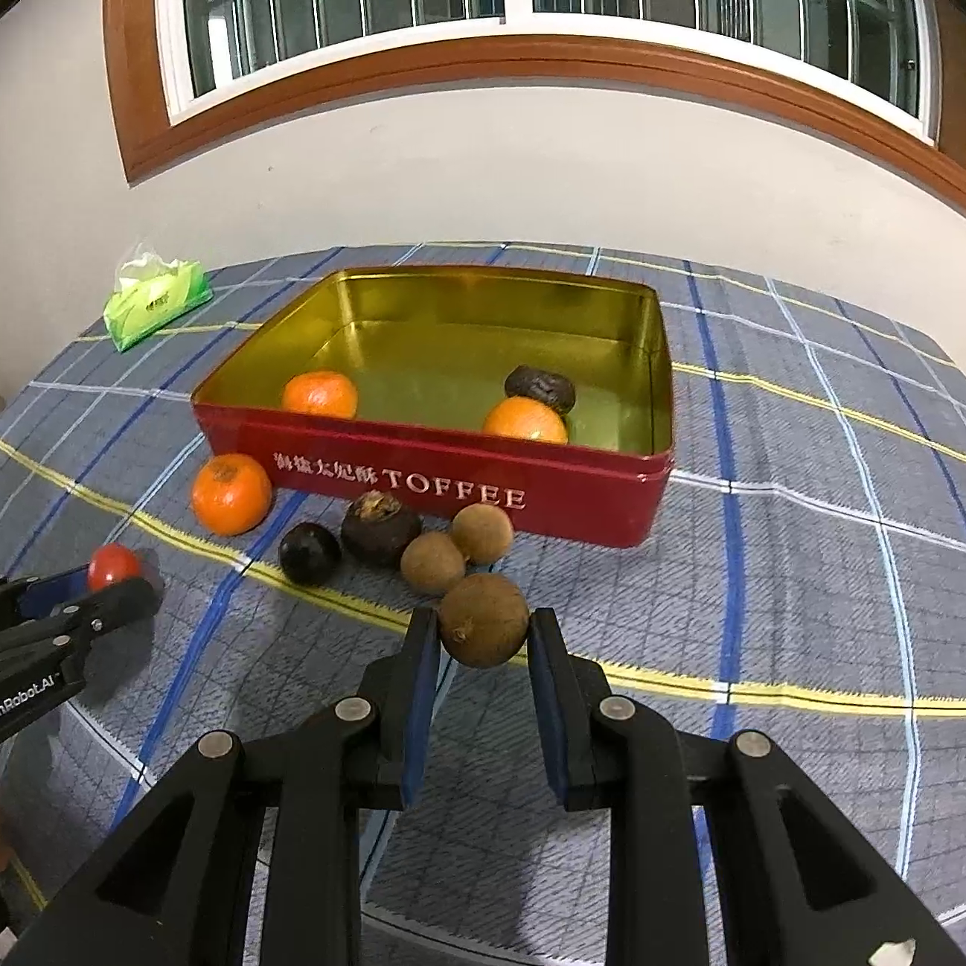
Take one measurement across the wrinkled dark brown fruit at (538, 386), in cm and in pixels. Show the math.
Physical size ≈ 3.7 cm
Edge pixels: (508, 375), (575, 401)
Size in pixels = √((575 − 508)² + (401 − 375)²) = 72 px
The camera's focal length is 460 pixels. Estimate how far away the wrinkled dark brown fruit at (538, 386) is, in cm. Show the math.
Depth = focal length × physical size ÷ size in pixels = 460 × 3.7 ÷ 72 = 23.6 cm
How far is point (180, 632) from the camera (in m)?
0.167
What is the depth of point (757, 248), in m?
0.488
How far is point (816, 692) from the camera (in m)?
0.135
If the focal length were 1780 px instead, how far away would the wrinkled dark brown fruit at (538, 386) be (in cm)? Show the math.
Depth = focal length × physical size ÷ size in pixels = 1780 × 3.7 ÷ 72 = 91.5 cm
